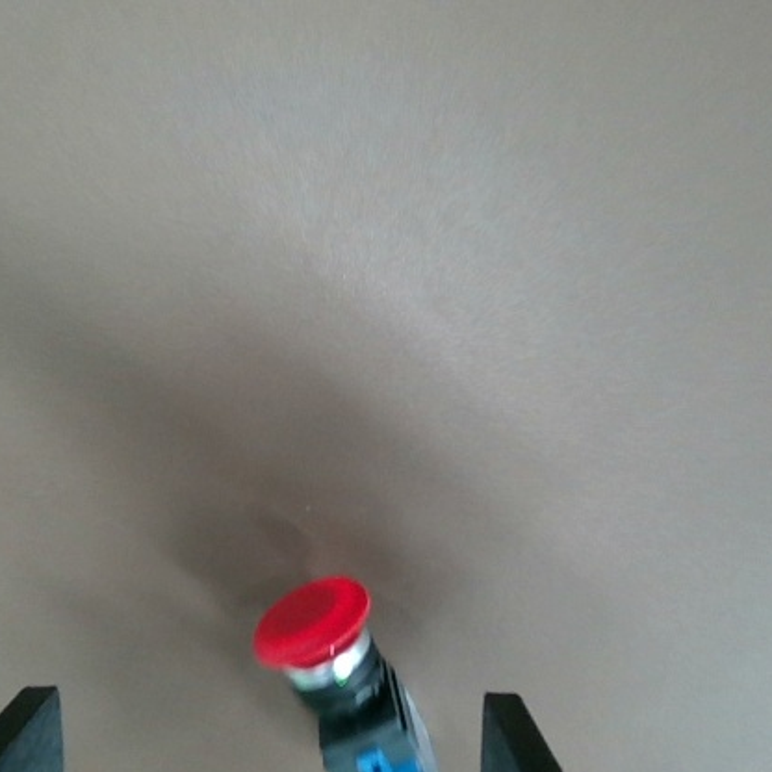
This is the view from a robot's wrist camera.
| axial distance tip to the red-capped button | 5 cm |
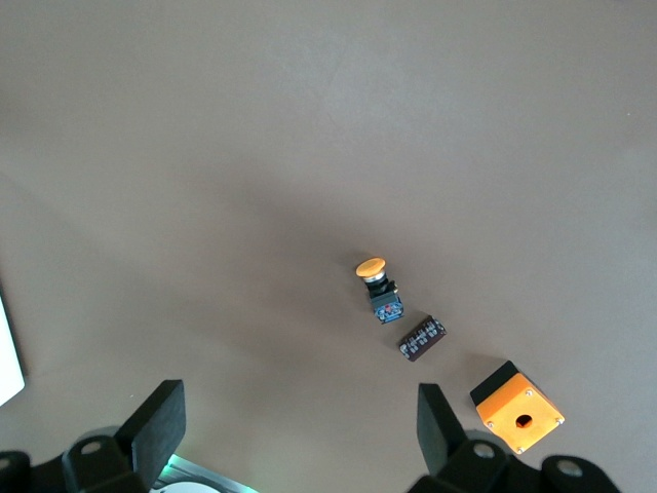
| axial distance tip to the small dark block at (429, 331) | 35 cm |
